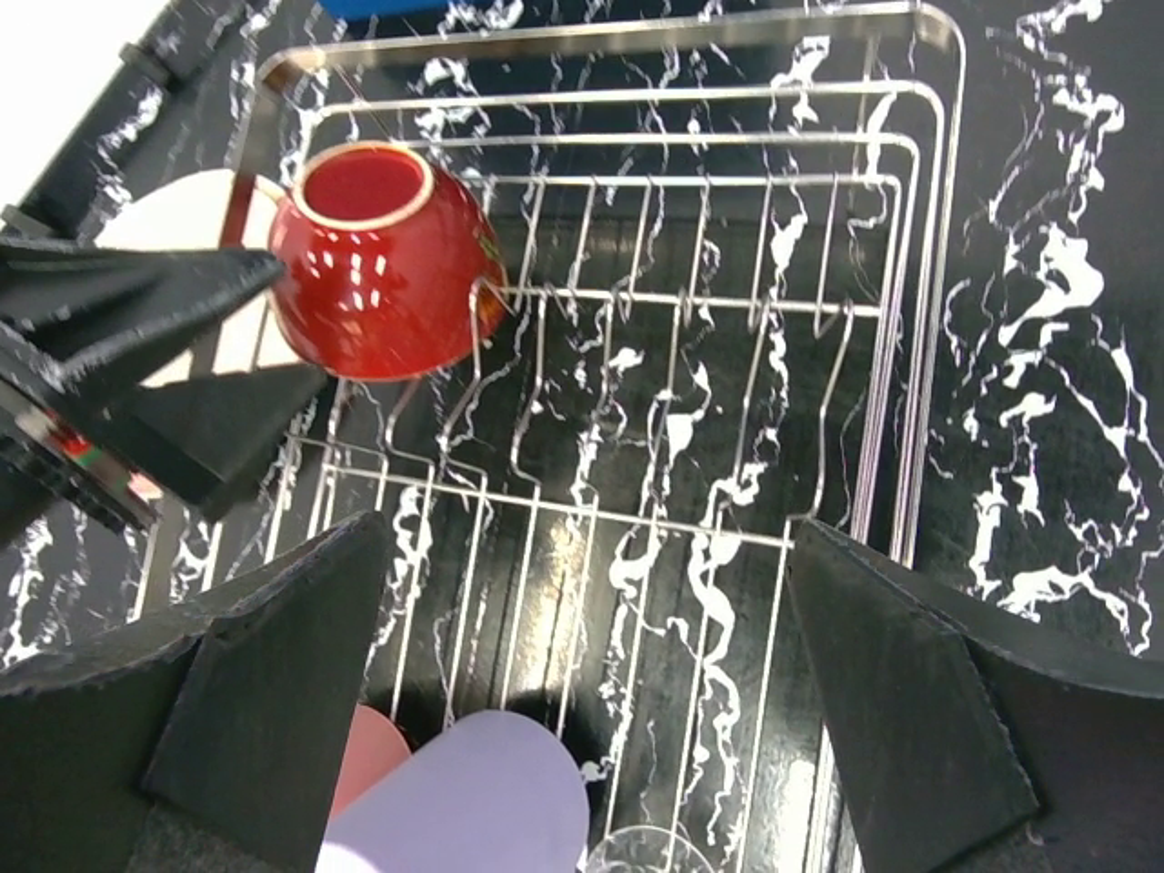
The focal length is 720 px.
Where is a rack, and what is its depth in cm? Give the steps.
Pixel: (595, 490)
Opposite edges: (343, 383), (922, 447)
Apparent span = sqrt((922 - 343)^2 + (447 - 383)^2) = 583 px
True span ≈ 32.0 cm
Depth = focal length * true span / apparent span = 720 * 32.0 / 583 = 39.5 cm
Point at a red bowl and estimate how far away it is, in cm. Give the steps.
Pixel: (386, 244)
Opposite edges: (387, 142), (387, 379)
Apparent span = 379 - 142 = 237 px
True span ≈ 10.5 cm
Depth = focal length * true span / apparent span = 720 * 10.5 / 237 = 31.9 cm
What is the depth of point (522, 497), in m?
0.383
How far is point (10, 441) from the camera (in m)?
0.204
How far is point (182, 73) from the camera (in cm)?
51.4
